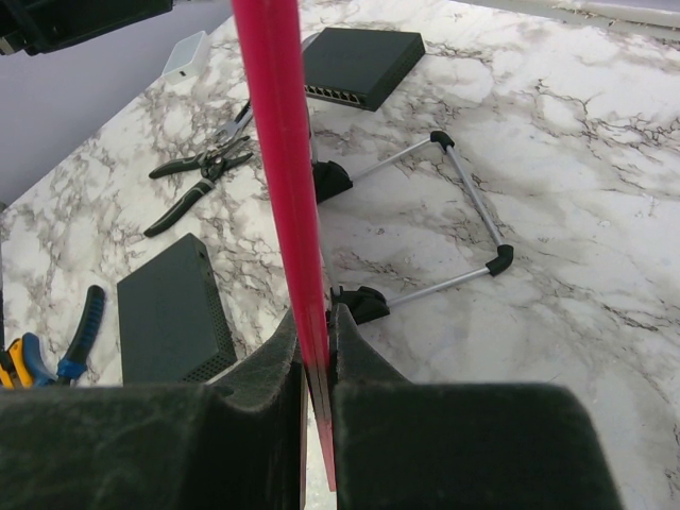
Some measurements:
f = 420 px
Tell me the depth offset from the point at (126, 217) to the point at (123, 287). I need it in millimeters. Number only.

-122

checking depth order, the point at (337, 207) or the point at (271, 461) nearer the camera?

point at (271, 461)

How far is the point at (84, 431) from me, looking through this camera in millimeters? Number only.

32

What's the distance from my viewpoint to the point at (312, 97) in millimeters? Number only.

517

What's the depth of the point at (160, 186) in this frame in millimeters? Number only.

563

